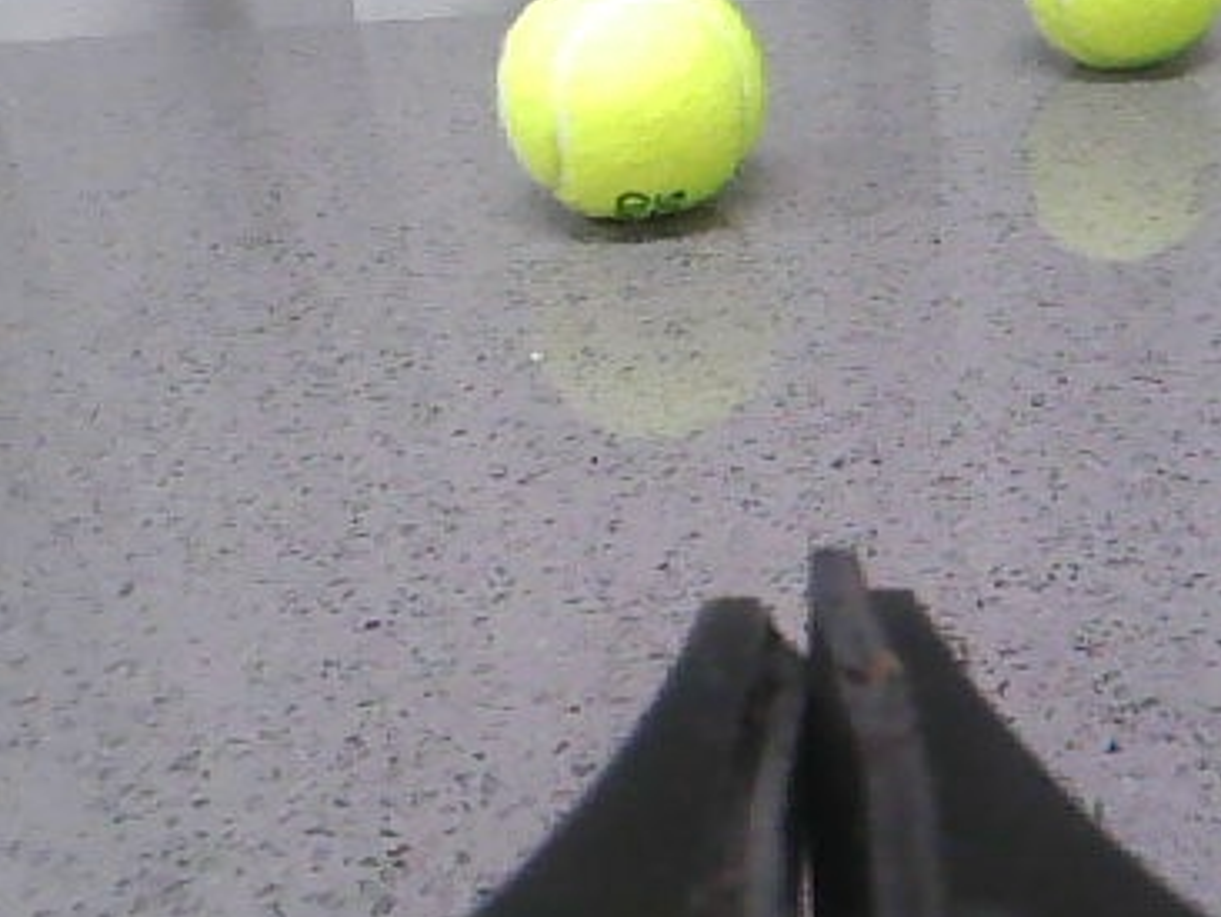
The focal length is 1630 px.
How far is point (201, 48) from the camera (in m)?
0.68
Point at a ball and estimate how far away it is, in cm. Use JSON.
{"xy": [632, 85], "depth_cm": 41.6}
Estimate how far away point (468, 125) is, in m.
0.55
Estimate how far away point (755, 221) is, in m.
0.44
